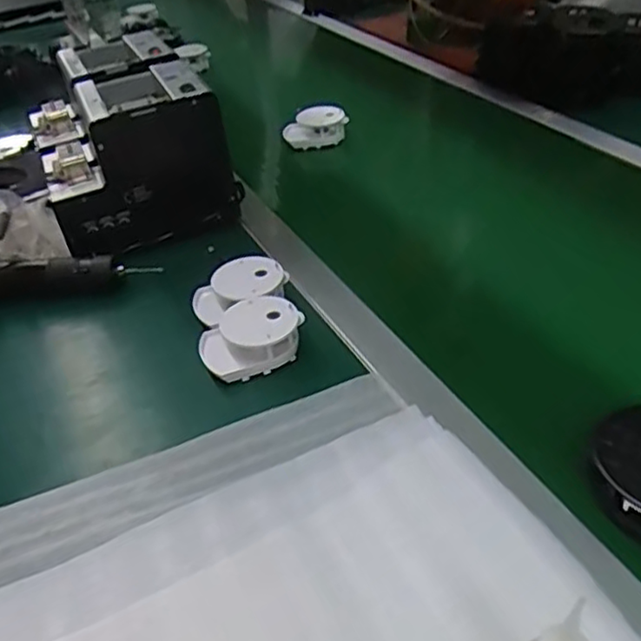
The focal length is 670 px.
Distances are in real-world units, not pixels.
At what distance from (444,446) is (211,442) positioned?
0.547 feet

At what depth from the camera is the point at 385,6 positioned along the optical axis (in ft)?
4.936

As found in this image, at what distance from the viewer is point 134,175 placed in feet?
2.199

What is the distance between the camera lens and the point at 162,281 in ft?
2.109

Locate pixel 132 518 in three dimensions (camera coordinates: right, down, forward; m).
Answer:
(-0.122, 0.129, 0.436)

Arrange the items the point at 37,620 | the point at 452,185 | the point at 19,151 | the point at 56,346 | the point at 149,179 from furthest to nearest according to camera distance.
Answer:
the point at 452,185, the point at 19,151, the point at 149,179, the point at 56,346, the point at 37,620

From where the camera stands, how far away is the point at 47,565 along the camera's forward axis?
411 mm

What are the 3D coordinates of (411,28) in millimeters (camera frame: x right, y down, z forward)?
(170, -547, 1261)

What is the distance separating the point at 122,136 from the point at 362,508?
43.2 cm

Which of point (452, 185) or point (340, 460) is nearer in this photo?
point (340, 460)

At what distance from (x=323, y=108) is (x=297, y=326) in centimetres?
45.6

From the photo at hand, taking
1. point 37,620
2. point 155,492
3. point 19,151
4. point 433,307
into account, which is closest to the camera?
point 37,620

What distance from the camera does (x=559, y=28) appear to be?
0.956 meters

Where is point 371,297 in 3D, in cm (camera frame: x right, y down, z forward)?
(12.2, -5.5, 161.2)

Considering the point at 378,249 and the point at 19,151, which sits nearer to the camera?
the point at 19,151

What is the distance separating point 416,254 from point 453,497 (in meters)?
1.166

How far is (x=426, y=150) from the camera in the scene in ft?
4.424

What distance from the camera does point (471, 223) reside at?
58.85 inches

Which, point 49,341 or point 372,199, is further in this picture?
point 372,199

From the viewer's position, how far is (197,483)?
460 mm

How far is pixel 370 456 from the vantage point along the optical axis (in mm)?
457

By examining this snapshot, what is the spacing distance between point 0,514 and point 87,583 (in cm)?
9.2

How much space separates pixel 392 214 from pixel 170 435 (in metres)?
1.061
